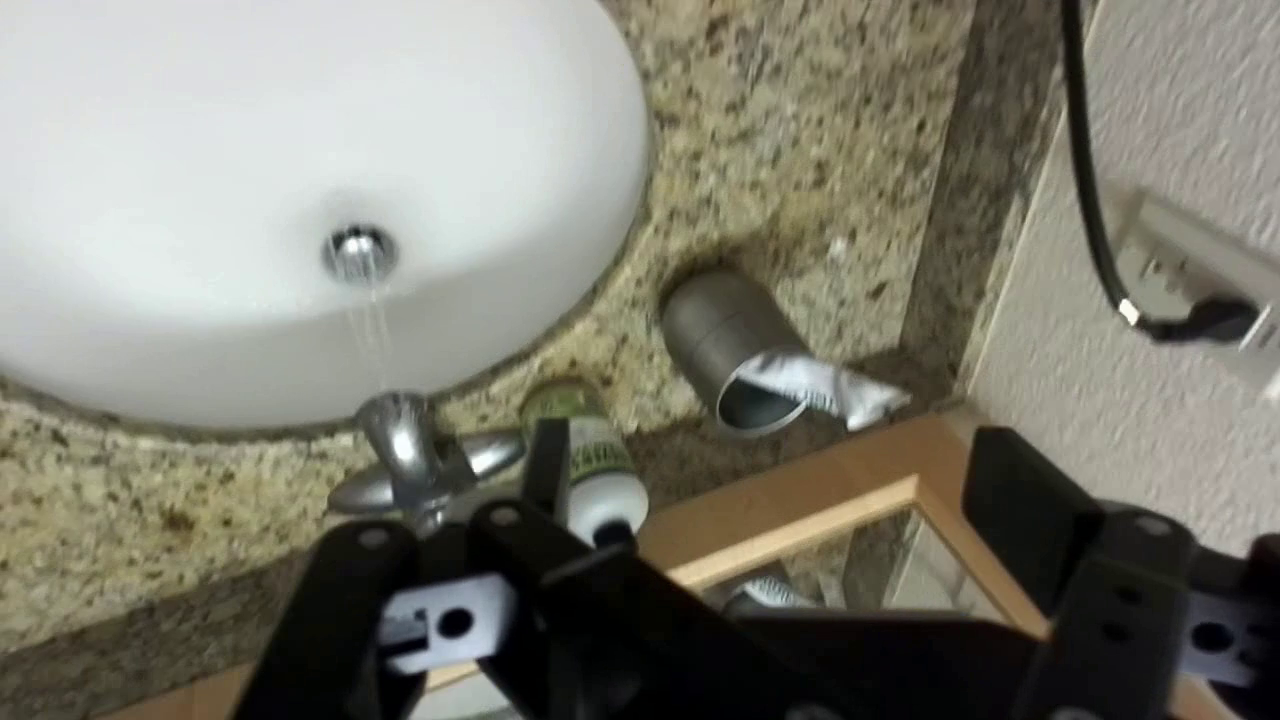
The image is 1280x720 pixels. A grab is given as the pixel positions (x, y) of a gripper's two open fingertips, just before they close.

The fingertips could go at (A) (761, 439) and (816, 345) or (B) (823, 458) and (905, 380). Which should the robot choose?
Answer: A

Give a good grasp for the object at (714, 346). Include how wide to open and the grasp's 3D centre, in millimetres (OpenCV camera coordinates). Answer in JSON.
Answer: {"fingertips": [[760, 440], [841, 351]], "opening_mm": 90, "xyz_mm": [114, 24, 527]}

